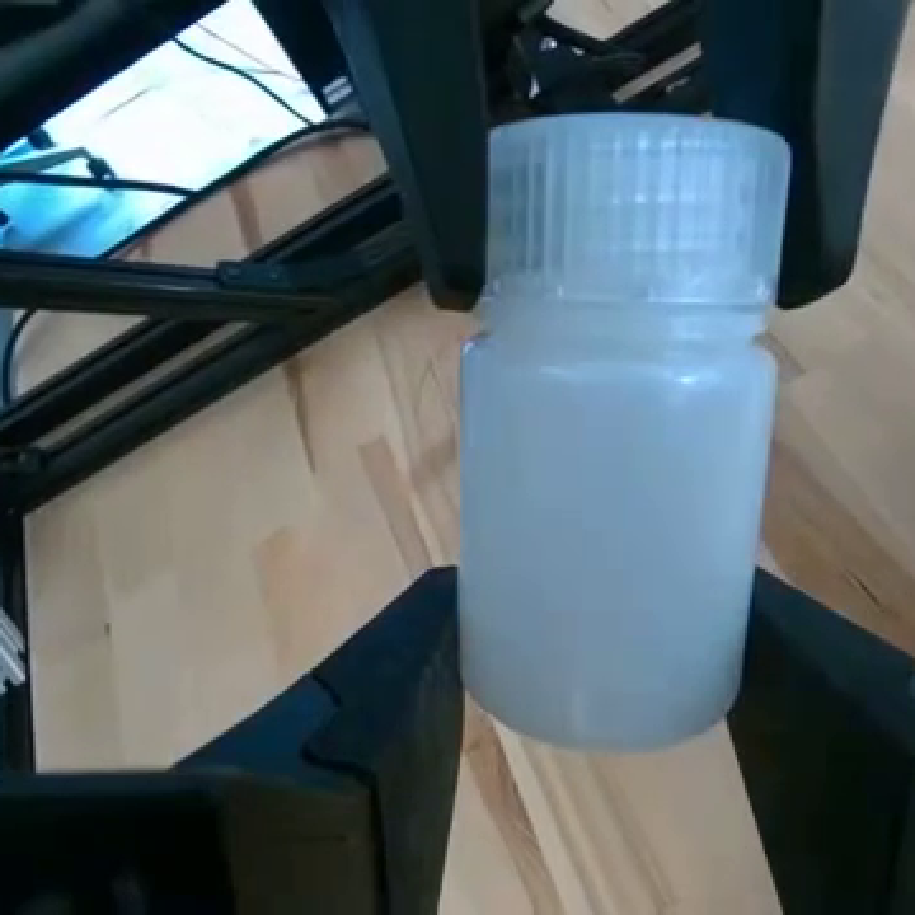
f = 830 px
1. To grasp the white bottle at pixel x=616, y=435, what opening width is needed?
Around 3.2 centimeters.
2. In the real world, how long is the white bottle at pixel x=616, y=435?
Around 6.4 centimeters.
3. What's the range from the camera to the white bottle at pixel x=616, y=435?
Around 8.0 centimeters.
